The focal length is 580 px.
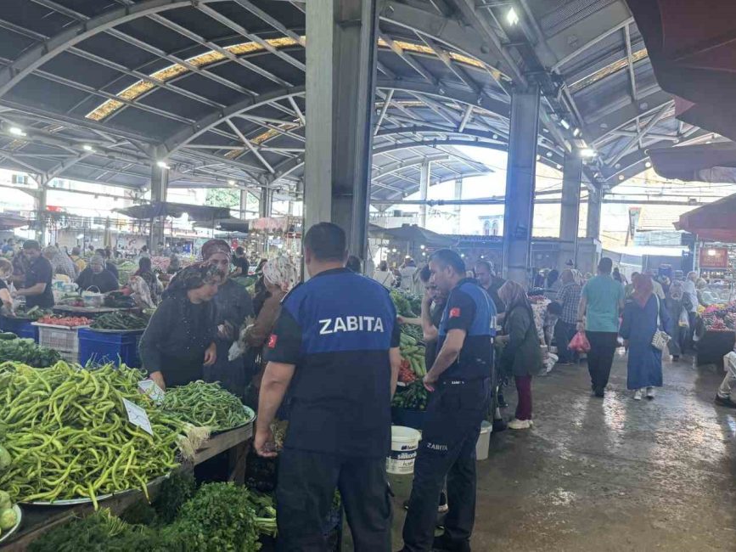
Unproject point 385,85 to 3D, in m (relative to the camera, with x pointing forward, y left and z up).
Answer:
(17.54, -0.54, 5.79)

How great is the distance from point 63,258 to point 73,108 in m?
9.15

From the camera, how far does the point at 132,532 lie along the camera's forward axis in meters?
2.16

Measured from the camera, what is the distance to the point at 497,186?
3683 centimetres

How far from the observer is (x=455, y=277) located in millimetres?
4011

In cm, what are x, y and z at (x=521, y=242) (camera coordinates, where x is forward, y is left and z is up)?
(1206, -319, 70)

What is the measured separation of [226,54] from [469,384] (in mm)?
14856

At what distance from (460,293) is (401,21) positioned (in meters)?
10.1

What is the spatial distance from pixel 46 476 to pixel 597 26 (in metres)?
12.4

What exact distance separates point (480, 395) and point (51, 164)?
30443 mm

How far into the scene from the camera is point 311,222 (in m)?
4.43

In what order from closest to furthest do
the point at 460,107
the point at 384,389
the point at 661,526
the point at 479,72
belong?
the point at 384,389
the point at 661,526
the point at 479,72
the point at 460,107

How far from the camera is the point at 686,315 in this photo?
39.9ft

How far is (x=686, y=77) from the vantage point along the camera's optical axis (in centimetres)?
334

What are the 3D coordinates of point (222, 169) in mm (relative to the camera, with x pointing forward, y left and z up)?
(29921, 7564, 5550)

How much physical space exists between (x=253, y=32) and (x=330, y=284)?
553 inches

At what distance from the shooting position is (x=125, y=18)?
13365 mm

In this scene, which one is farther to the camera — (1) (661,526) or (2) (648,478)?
(2) (648,478)

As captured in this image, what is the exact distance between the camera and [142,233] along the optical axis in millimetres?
25705

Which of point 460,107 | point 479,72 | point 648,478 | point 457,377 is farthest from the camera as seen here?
point 460,107

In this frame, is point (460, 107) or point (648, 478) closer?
point (648, 478)

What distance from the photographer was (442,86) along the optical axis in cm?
1721

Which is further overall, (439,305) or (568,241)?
(568,241)
